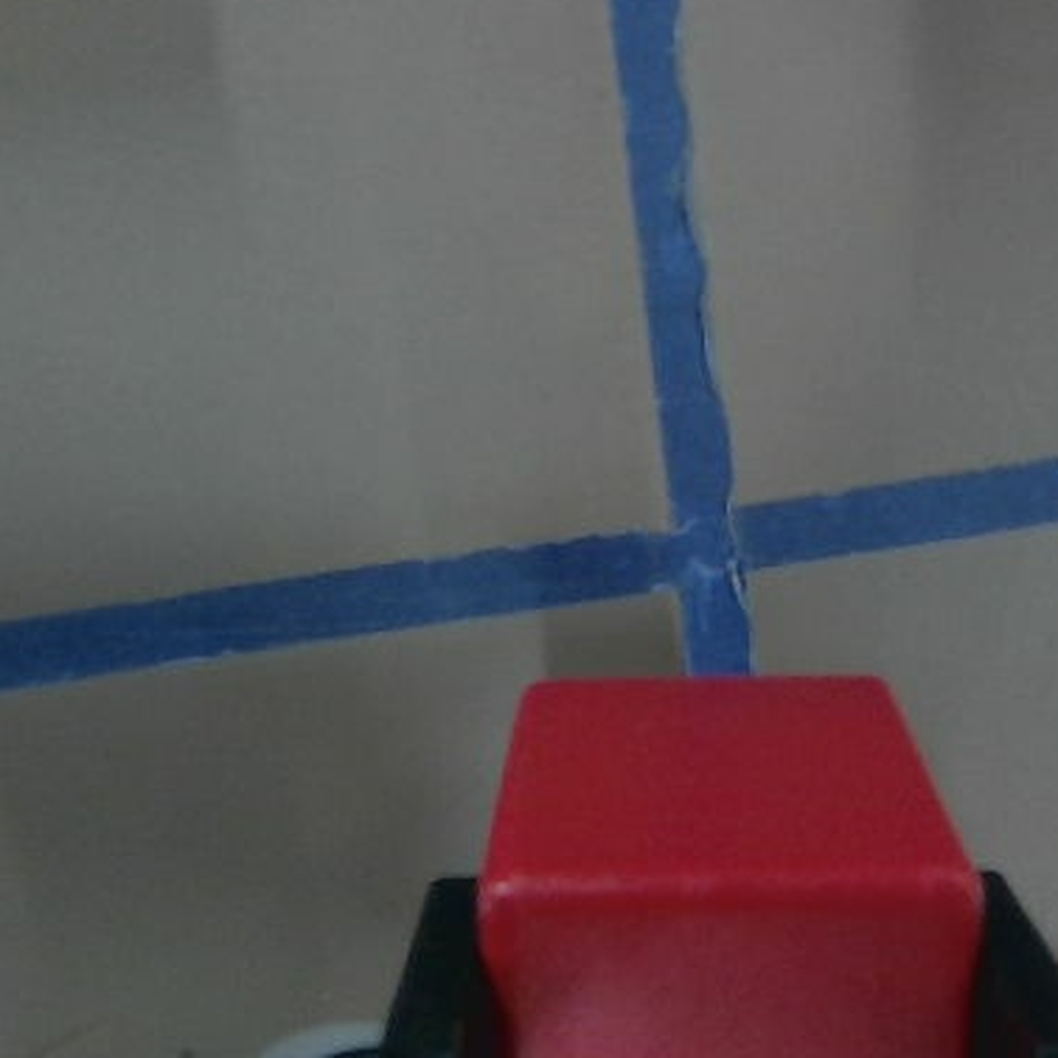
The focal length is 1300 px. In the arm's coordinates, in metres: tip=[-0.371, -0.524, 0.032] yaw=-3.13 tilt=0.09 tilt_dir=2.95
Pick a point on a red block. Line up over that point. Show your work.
Red block: at (731, 910)
Where the gripper would land: (711, 946)
Error right in the picture ~ -0.002 m
Error up in the picture ~ 0.016 m
Picture right, in the arm's axes = (cos(yaw), sin(yaw)) = (cos(-3.13), sin(-3.13)) = (-1.000, -0.012)
Picture up, in the arm's axes = (-sin(yaw), cos(yaw)) = (0.012, -1.000)
Move = error right * picture right + error up * picture up = -0.002 * (-1.000, -0.012) + 0.016 * (0.012, -1.000) = (0.002, -0.016) m
Goal = tip + move = (-0.371, -0.524) + (0.002, -0.016) = (-0.369, -0.540) m
Distance to move = sqrt(0.002**2 + (-0.016)**2) = 0.016 m
Lined up to begin with (within 0.02 m)? 0.016 < 0.02, so yes
